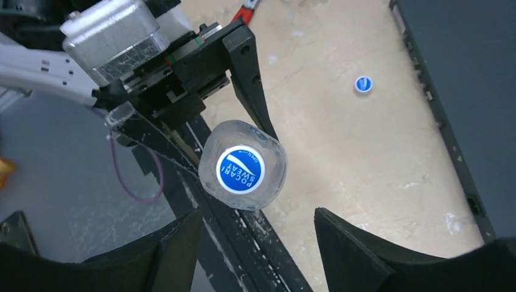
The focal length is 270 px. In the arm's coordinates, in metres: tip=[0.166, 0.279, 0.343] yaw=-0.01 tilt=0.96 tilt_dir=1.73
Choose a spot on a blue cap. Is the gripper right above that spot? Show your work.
Blue cap: pixel (241, 163)
Where the gripper would land: (303, 207)
Error right in the picture ~ -0.010 m
Error up in the picture ~ 0.029 m
Picture right, in the arm's axes = (cos(yaw), sin(yaw)) = (cos(-0.01), sin(-0.01)) = (1.000, -0.010)
Picture up, in the arm's axes = (-sin(yaw), cos(yaw)) = (0.010, 1.000)
Move = error right * picture right + error up * picture up = -0.010 * (1.000, -0.010) + 0.029 * (0.010, 1.000) = (-0.010, 0.029) m
Goal = tip + move = (0.166, 0.279) + (-0.010, 0.029) = (0.156, 0.308) m
Distance to move = sqrt((-0.010)**2 + 0.029**2) = 0.031 m
Lined up (within 0.02 m)? 0.031 >= 0.02, so no
